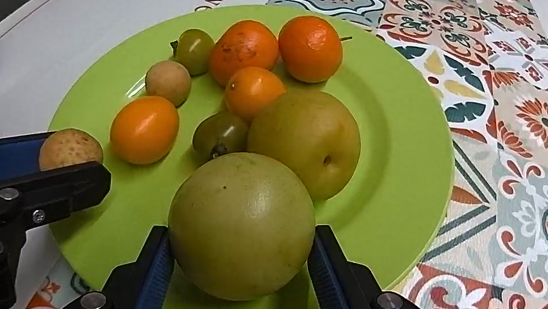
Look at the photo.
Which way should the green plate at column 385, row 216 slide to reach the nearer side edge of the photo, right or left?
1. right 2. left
1
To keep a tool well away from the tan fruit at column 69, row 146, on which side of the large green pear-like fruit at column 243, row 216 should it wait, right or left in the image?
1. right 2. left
1
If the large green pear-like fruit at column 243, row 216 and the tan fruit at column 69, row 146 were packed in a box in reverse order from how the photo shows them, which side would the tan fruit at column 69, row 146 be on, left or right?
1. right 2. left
1
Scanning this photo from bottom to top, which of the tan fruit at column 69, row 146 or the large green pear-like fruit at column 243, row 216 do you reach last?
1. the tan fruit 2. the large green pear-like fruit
1
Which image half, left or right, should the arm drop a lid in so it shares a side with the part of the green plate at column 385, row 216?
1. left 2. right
2
